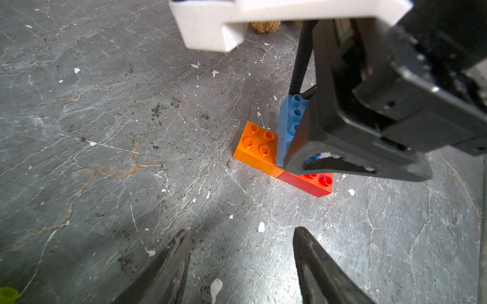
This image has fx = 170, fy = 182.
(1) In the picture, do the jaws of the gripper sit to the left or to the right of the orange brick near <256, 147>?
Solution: Left.
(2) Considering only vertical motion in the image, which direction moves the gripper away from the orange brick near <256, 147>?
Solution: Down.
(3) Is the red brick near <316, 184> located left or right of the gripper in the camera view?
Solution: Right.
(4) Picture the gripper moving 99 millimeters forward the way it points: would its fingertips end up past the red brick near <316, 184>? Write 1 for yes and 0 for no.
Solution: 1
